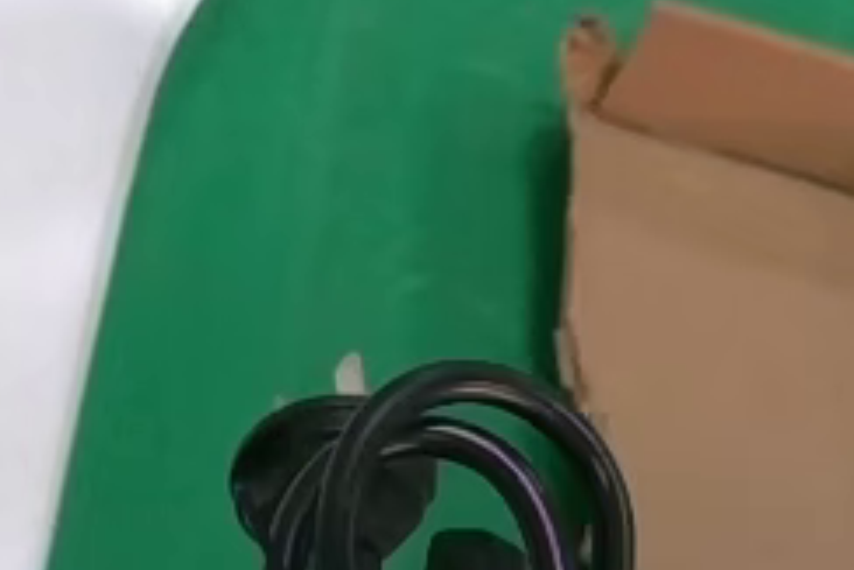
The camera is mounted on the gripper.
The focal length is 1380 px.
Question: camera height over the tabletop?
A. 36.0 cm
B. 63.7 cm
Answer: A

